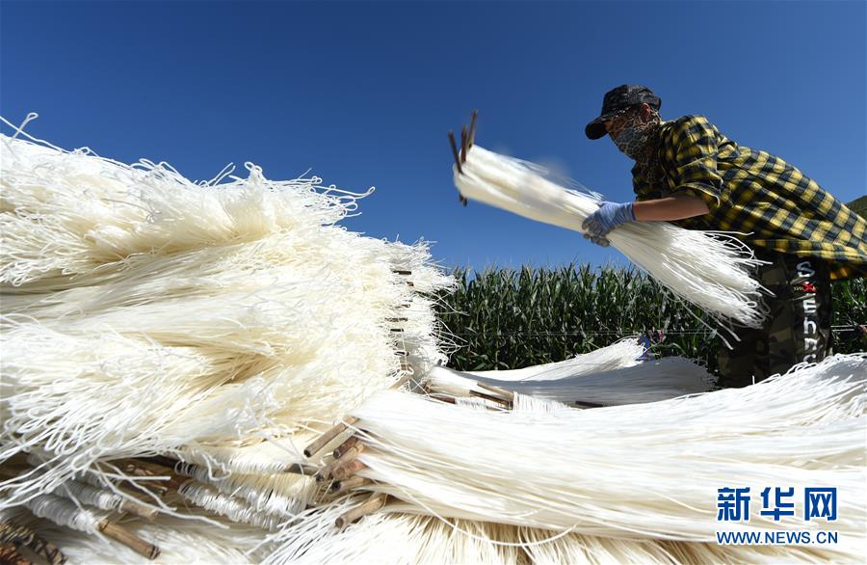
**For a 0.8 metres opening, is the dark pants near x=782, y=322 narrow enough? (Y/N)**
Y

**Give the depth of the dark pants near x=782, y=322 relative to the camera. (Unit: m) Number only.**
1.28

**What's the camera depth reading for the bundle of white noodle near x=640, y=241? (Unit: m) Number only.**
1.36

